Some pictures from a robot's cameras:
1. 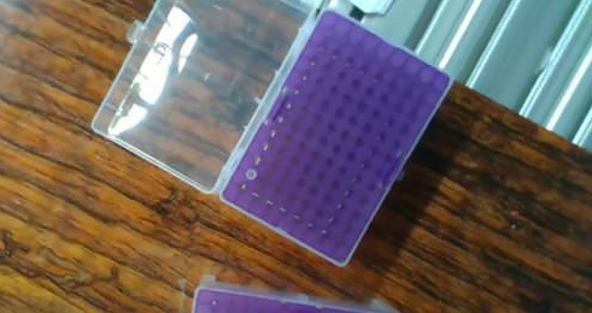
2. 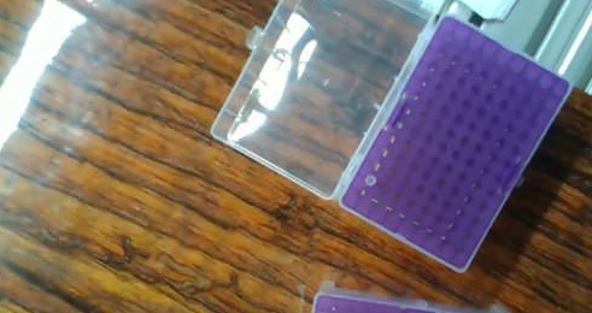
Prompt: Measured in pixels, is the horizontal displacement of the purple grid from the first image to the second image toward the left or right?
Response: right

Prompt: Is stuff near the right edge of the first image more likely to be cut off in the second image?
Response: yes

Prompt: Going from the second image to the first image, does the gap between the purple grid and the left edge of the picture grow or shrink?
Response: shrink

